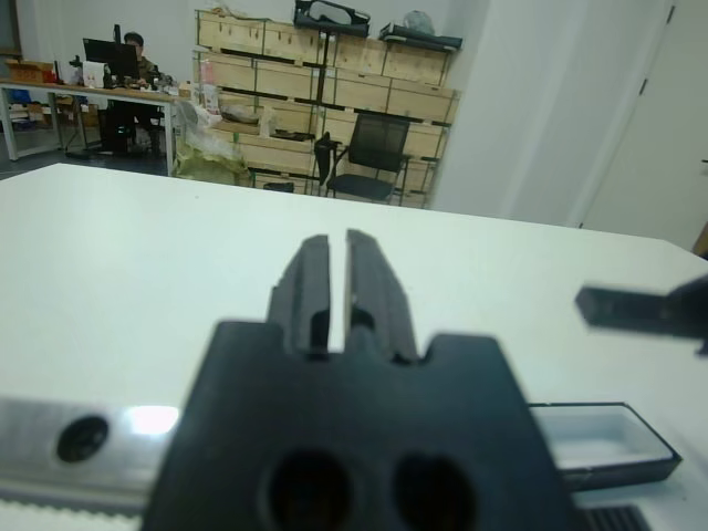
measured distance the dark chair seen at (376, 149) to point (114, 21) (m):
2.91
the dark chair seen at (376, 149) camera distance (m):
2.36
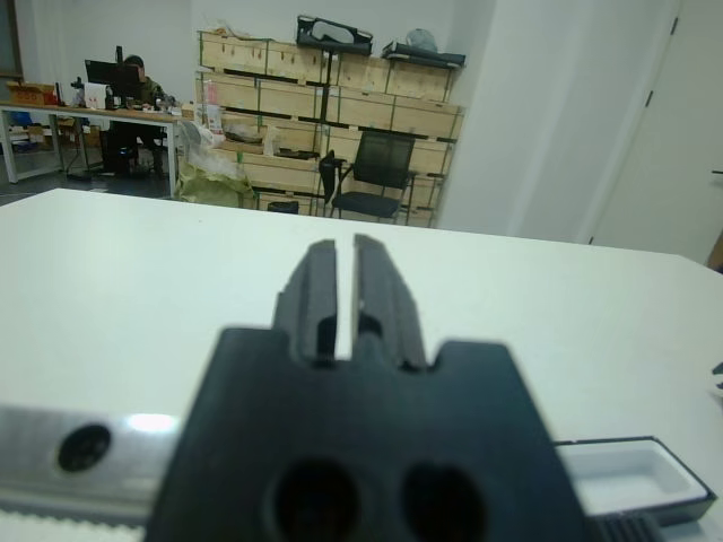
measured distance the chair seen at (373, 176) to point (593, 165) (m):
1.64
point (238, 97) camera distance (m):
2.67
